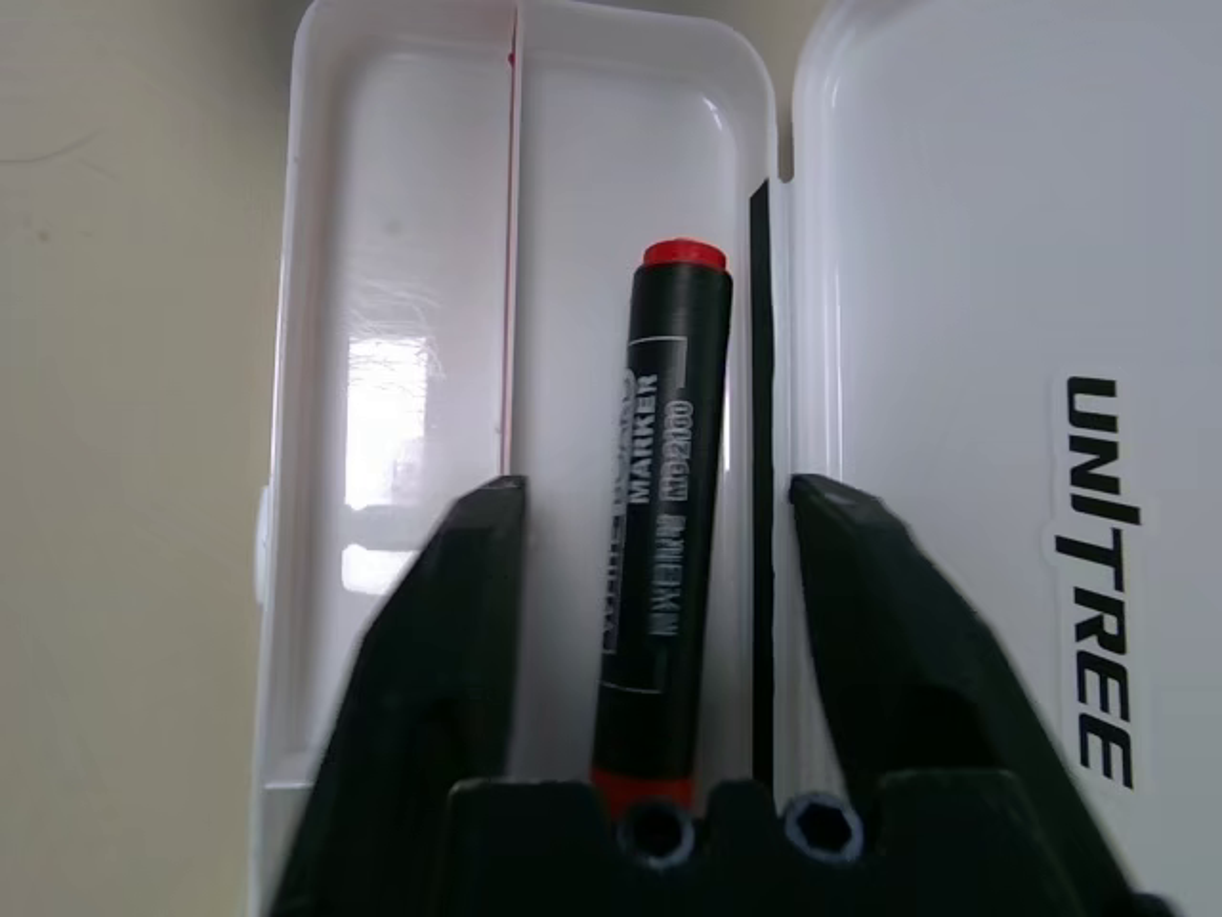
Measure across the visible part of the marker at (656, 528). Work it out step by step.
True size ≈ 1.7 cm
Edge pixels: (612, 525), (711, 533)
Size in pixels = sqrt((711 - 612)^2 + (533 - 525)^2) = 99 px
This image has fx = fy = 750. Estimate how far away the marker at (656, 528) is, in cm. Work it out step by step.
Depth = focal length * true size / size in pixels = 750 * 1.7 / 99 = 12.9 cm
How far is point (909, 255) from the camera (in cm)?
12.5
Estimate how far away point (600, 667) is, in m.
0.130
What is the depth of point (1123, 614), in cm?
9.7
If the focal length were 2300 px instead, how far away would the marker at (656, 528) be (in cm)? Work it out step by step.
Depth = focal length * true size / size in pixels = 2300 * 1.7 / 99 = 39.5 cm
